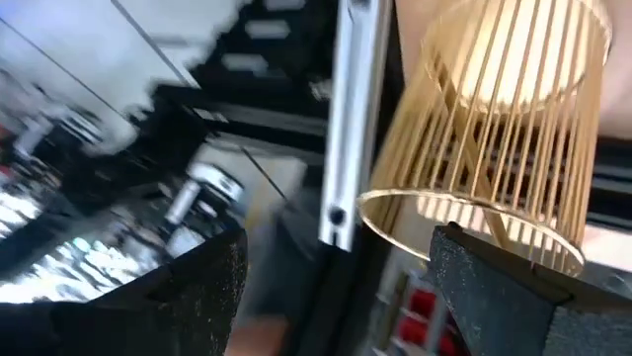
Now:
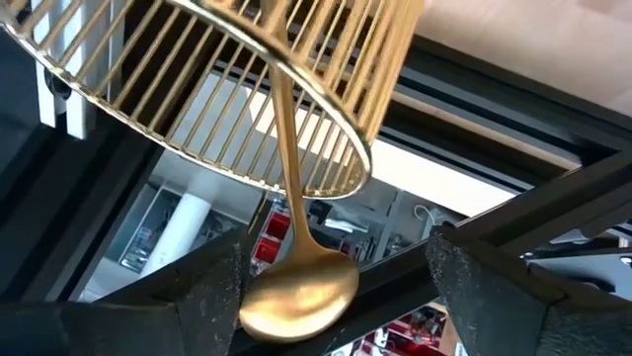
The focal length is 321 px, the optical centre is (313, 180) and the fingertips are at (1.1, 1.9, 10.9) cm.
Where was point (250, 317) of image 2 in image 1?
out of view
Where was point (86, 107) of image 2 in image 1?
[351, 230]
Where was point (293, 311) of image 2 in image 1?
out of view
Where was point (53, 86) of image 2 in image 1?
[331, 219]
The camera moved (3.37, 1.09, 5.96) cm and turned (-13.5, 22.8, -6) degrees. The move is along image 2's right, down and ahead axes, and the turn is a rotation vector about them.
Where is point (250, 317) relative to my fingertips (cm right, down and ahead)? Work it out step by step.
Match in image 1: out of view, so can't triangulate
Depth ≈ 9.9 cm
Right of the camera = (x - centre x) * depth / focal length = (250 - 313) * 9.9 / 321 = -1.9 cm
Down from the camera = (y - centre y) * depth / focal length = (317 - 180) * 9.9 / 321 = 4.2 cm
From the fingertips = (right, down, depth) - fingertips = (-1.9, 4.2, 9.9) - (1.1, 1.9, 10.9) = (-3.0, 2.3, -1.0) cm
Between the fingers? no
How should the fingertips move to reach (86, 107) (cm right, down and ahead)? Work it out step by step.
Match in image 1: (351, 230)
Lens distortion: small
Corrected for the turn = (351, 230) rotated by (13.5, -22.8, 6) degrees = (219, 150)
Parallax in x = 219 - 86 = 133 px
Pixels from centre = 219 - 313 = -94 px
Depth = (focal length * move right - pixels from centre * move ahead) / parallax = (321 * 3.37 - (-94) * 5.96) / 133 = (1081.77 - (-560.24)) / 133 = 1642.01 / 133 = 12.3 cm
Right of the camera = (x - centre x) * depth / focal length = (86 - 313) * 12.3 / 321 = -8.7 cm
Down from the camera = (y - centre y) * depth / focal length = (107 - 180) * 12.3 / 321 = -2.8 cm
From the fingertips = (right, down, depth) - fingertips = (-8.7, -2.8, 12.3) - (1.1, 1.9, 10.9) = (-9.8, -4.7, 1.4) cm
Between the fingers? no
